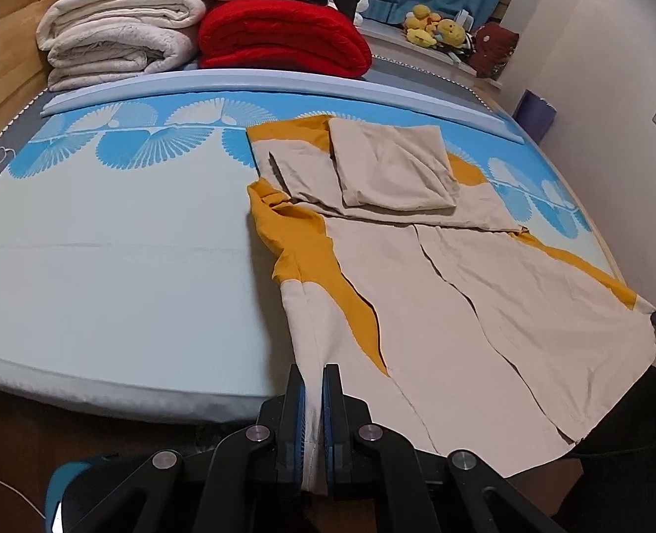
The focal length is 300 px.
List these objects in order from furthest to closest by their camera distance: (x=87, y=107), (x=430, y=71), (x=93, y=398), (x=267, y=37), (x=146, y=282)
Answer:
(x=430, y=71) > (x=267, y=37) > (x=87, y=107) > (x=146, y=282) > (x=93, y=398)

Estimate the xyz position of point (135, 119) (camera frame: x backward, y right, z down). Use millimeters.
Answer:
(-562, -450, -364)

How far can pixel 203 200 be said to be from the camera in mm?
457

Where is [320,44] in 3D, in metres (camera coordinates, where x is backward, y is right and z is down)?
(-0.778, -0.015, -0.705)

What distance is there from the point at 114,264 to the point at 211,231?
0.152 metres

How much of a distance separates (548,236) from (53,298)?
1090 mm

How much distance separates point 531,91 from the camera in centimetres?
121.1

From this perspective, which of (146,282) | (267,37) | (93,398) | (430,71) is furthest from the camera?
(430,71)

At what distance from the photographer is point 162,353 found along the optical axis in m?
0.306

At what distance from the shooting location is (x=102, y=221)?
386 mm

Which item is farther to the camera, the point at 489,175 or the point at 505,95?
the point at 505,95

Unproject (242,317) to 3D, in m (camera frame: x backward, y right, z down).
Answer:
(-0.361, -0.105, 0.061)

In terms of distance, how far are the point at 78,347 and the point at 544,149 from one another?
2.026 metres

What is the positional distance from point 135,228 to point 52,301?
16.9 cm

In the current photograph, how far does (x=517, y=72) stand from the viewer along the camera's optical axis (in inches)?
47.67

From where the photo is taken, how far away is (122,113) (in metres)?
0.574

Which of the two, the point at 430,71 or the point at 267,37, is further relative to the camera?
the point at 430,71

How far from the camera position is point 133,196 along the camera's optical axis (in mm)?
428

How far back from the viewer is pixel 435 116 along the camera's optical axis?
0.937m

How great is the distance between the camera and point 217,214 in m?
0.446

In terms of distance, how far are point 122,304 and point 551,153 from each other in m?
1.912

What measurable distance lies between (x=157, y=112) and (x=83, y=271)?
0.472 meters
